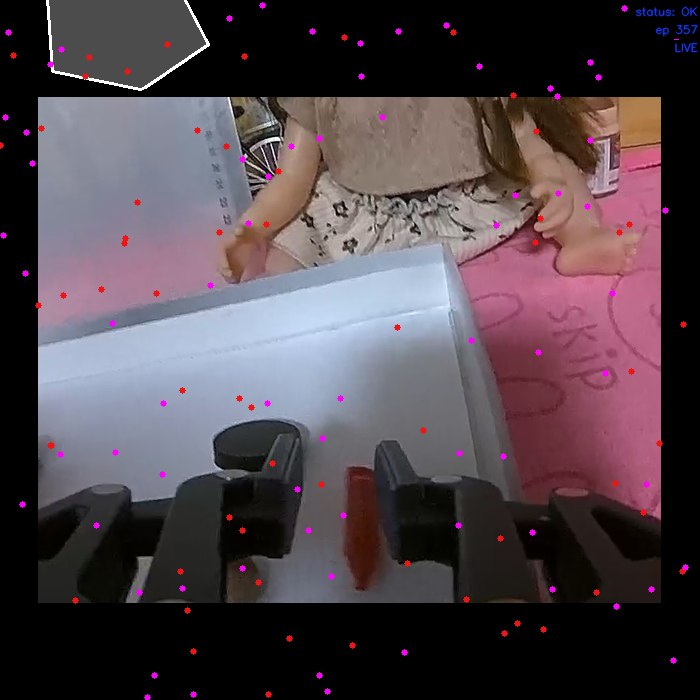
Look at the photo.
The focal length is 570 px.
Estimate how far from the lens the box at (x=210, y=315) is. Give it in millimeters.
276
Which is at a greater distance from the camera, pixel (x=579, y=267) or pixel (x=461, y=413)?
pixel (x=579, y=267)
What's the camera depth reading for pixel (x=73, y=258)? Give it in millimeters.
338
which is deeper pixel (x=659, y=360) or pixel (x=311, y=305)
pixel (x=311, y=305)
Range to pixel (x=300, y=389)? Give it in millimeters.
247
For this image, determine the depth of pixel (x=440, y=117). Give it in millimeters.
271
